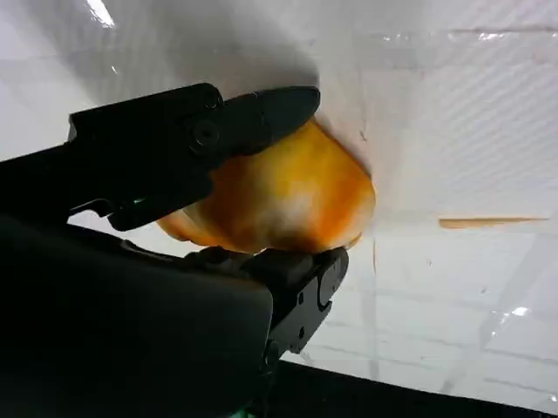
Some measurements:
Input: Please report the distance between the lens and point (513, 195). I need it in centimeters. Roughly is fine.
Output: Estimated at 14cm.
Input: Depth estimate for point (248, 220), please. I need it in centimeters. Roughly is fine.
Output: About 12cm from the camera.
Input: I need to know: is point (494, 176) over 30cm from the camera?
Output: no
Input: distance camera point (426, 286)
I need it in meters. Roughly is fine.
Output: Around 0.21m.
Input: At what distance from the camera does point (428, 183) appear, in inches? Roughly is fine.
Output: 6in from the camera.
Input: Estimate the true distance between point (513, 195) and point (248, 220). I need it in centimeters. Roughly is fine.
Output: Roughly 11cm.
